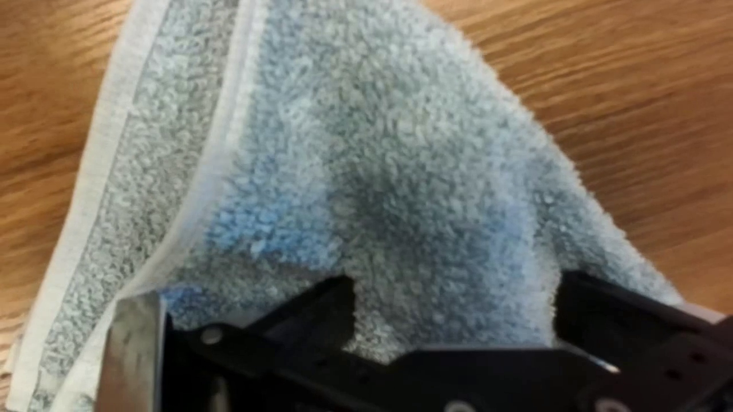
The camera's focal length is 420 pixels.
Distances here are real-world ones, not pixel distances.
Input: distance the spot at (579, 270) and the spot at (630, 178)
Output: About 1.3 inches
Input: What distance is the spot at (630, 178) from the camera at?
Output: About 5.1 inches
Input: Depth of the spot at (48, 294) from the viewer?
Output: About 5.1 inches
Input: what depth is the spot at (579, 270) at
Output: About 5.1 inches
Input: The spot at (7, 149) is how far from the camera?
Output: About 4.7 inches
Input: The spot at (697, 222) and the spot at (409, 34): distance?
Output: About 4.3 inches
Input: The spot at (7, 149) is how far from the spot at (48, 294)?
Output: About 1.8 inches
